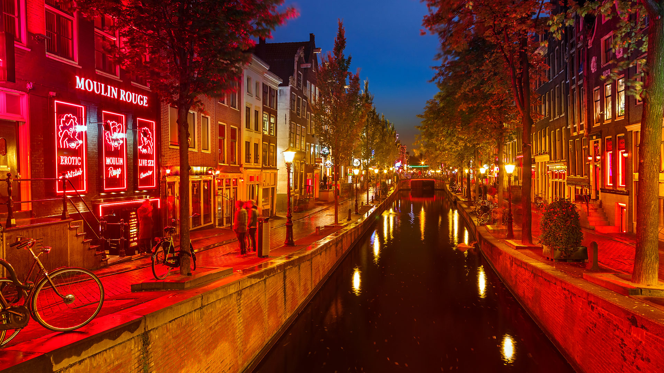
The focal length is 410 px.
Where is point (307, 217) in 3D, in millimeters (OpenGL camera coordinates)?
(-1619, -2038, -26859)

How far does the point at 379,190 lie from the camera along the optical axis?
45781mm

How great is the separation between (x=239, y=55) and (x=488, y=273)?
12363mm

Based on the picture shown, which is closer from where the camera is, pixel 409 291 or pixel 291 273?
pixel 291 273

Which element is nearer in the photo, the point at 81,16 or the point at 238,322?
the point at 238,322

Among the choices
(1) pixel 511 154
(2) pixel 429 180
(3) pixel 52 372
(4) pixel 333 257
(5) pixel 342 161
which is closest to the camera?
(3) pixel 52 372

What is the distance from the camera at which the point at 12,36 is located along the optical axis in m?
9.50

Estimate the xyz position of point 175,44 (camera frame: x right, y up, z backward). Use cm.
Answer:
(-300, 274, -788)

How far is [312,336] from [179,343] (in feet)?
16.0

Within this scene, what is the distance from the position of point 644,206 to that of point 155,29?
953cm

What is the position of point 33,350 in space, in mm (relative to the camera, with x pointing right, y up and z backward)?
(-2988, -1642, -4109)

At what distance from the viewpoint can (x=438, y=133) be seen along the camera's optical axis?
111 feet

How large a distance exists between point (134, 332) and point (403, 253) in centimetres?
1602

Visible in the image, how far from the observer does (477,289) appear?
13.7 m

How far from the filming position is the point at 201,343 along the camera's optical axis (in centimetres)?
642

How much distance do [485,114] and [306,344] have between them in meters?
16.6

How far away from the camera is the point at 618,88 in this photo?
67.7 feet

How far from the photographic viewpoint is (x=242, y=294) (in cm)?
793

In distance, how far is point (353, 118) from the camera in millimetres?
26703

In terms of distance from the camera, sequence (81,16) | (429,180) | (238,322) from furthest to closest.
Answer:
(429,180) > (81,16) > (238,322)

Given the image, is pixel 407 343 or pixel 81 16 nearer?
pixel 407 343

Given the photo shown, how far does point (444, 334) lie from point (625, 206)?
14.2 m

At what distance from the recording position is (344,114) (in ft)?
83.6
